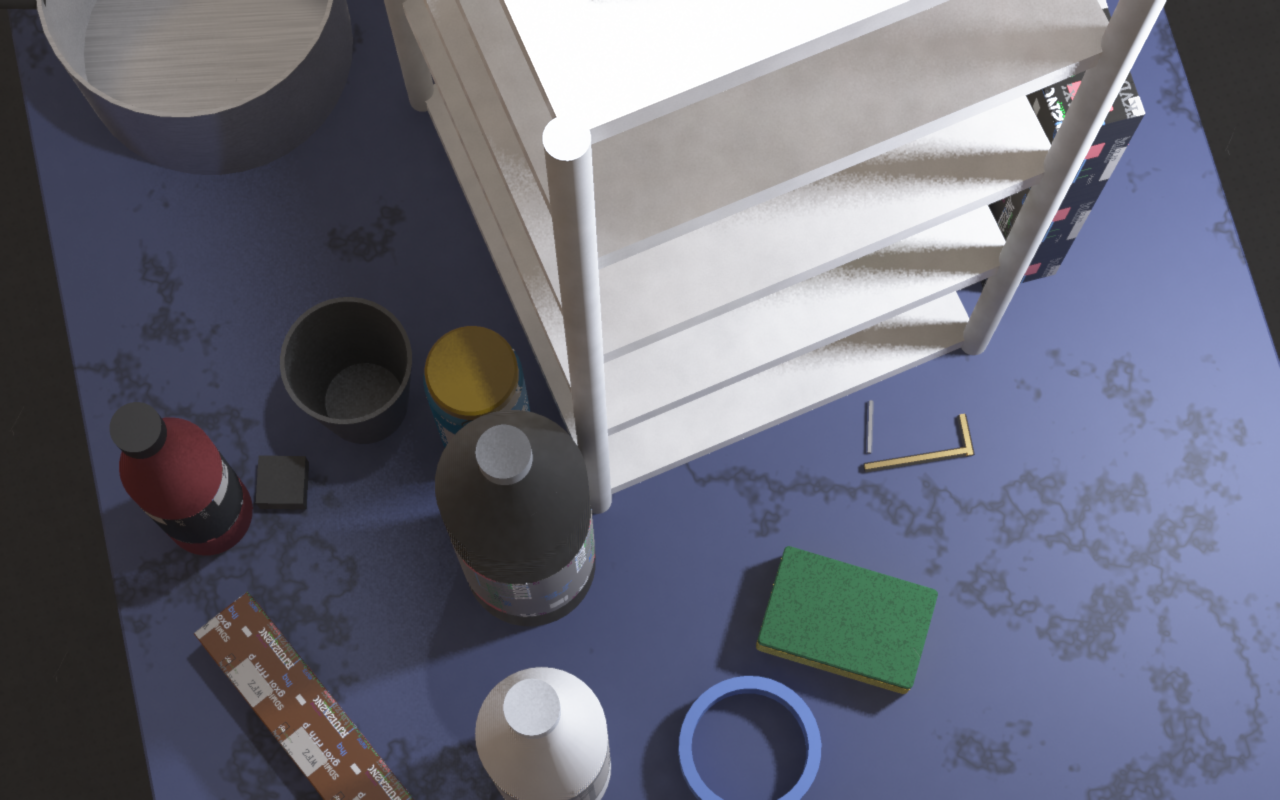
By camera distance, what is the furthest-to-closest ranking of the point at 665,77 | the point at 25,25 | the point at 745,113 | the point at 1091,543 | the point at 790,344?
the point at 25,25 > the point at 1091,543 > the point at 790,344 > the point at 745,113 > the point at 665,77

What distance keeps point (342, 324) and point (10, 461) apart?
1.08 meters

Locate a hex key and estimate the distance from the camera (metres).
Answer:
(929, 456), 1.548 metres

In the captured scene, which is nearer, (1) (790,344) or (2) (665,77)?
(2) (665,77)

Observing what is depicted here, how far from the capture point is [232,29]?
1.63 meters

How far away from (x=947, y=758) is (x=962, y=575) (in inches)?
4.83

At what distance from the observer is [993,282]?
4.699 ft

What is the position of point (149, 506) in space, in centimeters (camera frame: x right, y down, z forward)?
(-30.0, 6.5, 140.1)

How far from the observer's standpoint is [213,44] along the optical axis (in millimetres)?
1629

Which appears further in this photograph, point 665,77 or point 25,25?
point 25,25

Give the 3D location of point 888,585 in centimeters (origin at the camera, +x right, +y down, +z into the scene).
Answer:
(16.3, 12.2, 150.1)

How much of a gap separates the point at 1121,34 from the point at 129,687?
1.61 m

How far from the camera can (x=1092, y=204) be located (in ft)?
4.75

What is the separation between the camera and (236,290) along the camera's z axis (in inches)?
62.41

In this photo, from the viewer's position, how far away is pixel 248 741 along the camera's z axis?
150.5 cm

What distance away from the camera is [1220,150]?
255.5 centimetres

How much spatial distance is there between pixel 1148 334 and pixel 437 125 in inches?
20.22

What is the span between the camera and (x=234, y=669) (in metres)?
1.48
